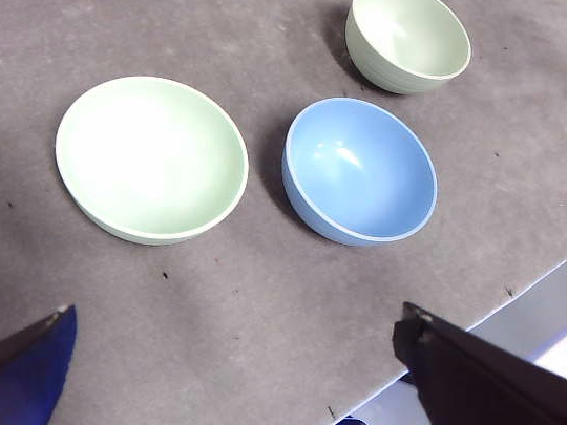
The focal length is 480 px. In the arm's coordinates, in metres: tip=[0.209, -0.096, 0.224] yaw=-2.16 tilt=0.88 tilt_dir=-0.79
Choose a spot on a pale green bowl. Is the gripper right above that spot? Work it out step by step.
Pale green bowl: pixel (152, 155)
Spot straight below the gripper: (162, 418)
Error right in the image ≈ -0.025 m
Error up in the image ≈ 0.201 m
Image right, in the arm's axes = (cos(yaw), sin(yaw)) = (cos(-2.16), sin(-2.16)) = (-0.556, -0.831)
Image up, in the arm's axes = (-sin(yaw), cos(yaw)) = (0.831, -0.556)
Move = error right × image right + error up × image up = -0.025 × (-0.556, -0.831) + 0.201 × (0.831, -0.556) = (0.181, -0.091) m
New position = tip + move = (0.209, -0.096) + (0.181, -0.091) = (0.390, -0.187) m
Distance to move = √(0.181² + (-0.091)²) = 0.203 m
Lined up (within 0.02 m)? 0.203 ≥ 0.02, so no
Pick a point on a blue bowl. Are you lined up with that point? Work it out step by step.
Blue bowl: pixel (358, 171)
Spot straight below the gripper: (162, 418)
Error right in the image ≈ 0.165 m
Error up in the image ≈ 0.219 m
Image right, in the arm's axes = (cos(yaw), sin(yaw)) = (cos(-2.16), sin(-2.16)) = (-0.556, -0.831)
Image up, in the arm's axes = (-sin(yaw), cos(yaw)) = (0.831, -0.556)
Move = error right × image right + error up × image up = 0.165 × (-0.556, -0.831) + 0.219 × (0.831, -0.556) = (0.090, -0.259) m
New position = tip + move = (0.209, -0.096) + (0.090, -0.259) = (0.299, -0.355) m
Distance to move = √(0.090² + (-0.259)²) = 0.274 m
Lined up (within 0.02 m)? 0.274 ≥ 0.02, so no
